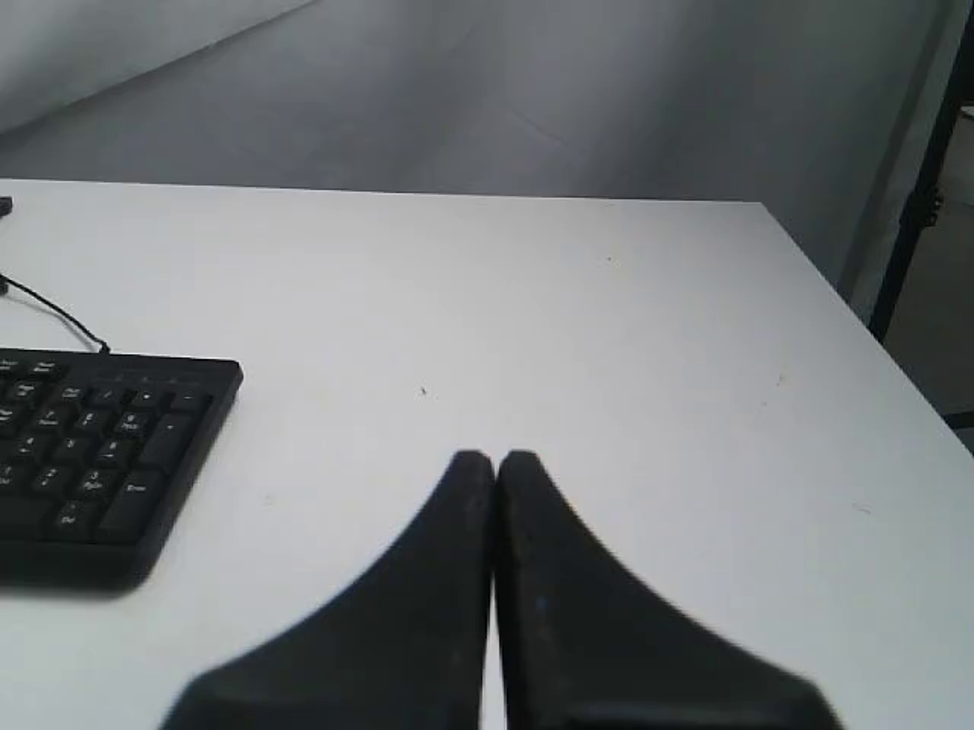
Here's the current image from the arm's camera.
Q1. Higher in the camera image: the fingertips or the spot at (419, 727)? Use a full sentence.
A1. The fingertips are higher in the camera image.

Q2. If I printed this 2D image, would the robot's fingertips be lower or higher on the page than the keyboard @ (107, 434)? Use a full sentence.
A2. In the 2D image, the robot's fingertips appear lower than the keyboard @ (107, 434).

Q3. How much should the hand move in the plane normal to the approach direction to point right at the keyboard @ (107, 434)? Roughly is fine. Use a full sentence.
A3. The alignment correction needed for the keyboard @ (107, 434) in the gripper's own frame is 18 cm to the left and 9 cm down.

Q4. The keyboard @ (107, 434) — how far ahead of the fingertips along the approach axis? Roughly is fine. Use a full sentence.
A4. The remaining forward travel before the fingers are even with the keyboard @ (107, 434) is 22 cm.

